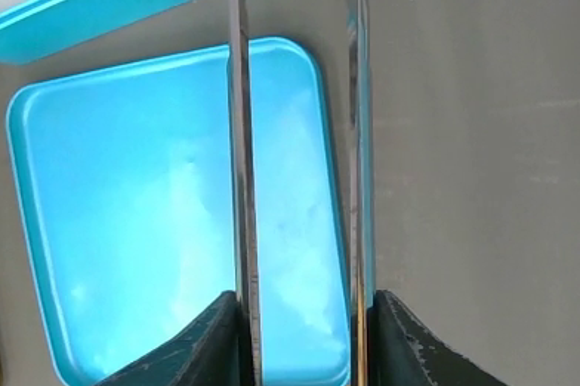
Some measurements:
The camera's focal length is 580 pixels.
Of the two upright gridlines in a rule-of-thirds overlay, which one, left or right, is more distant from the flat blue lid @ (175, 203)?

Right.

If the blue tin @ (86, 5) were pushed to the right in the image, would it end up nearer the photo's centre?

Yes.

